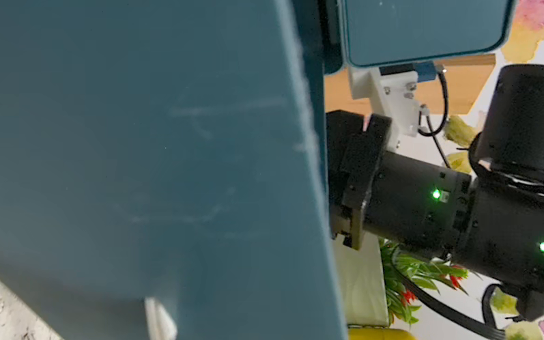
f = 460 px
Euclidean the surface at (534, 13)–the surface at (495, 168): 51.1 centimetres
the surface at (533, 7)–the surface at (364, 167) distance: 56.2 centimetres
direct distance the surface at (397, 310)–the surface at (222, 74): 49.3 centimetres
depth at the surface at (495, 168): 31.4 centimetres
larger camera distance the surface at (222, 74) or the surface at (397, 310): the surface at (397, 310)
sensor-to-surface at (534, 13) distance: 72.6 centimetres
